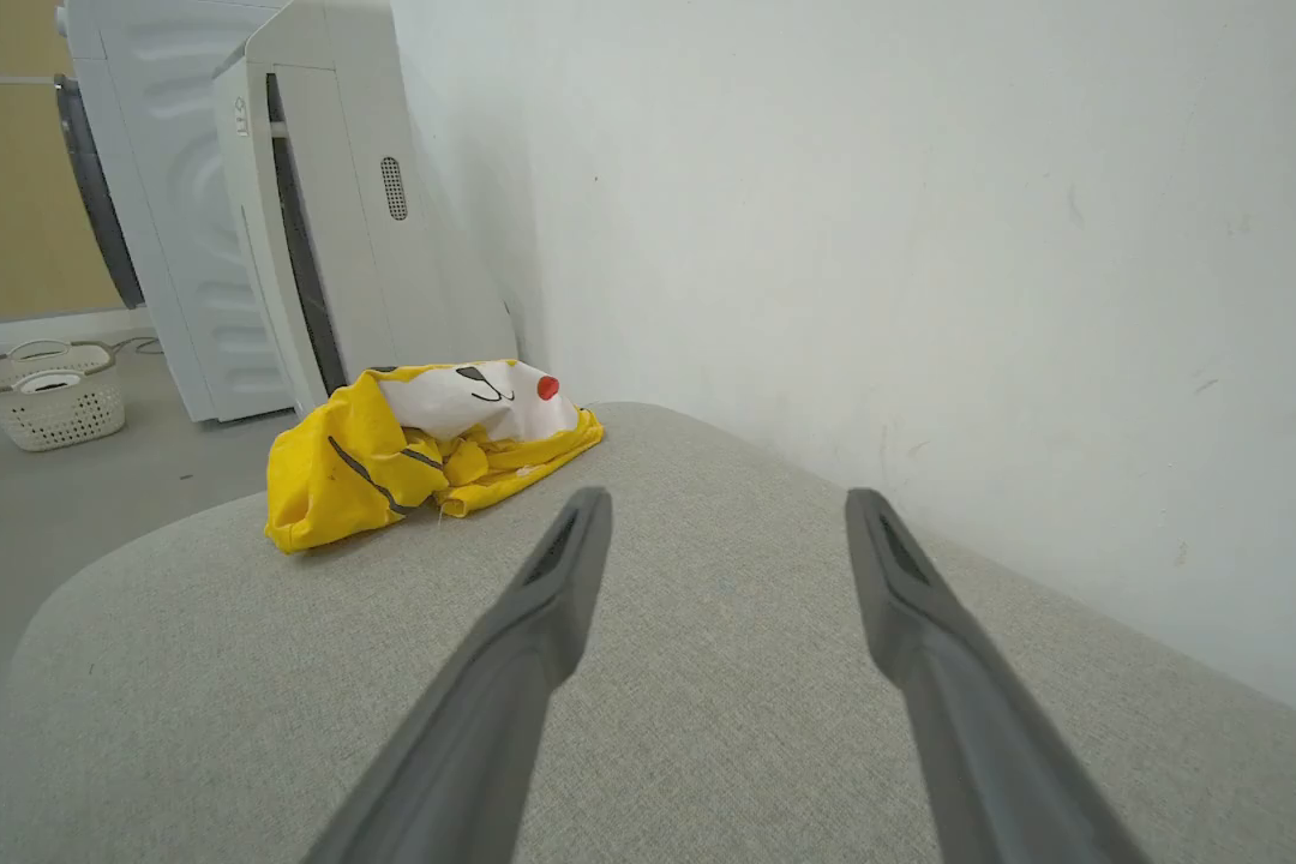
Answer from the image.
the cloth at x=450, y=433 camera distance (inches):
16.1
width across the cloth at x=450, y=433 (inches):
3.6
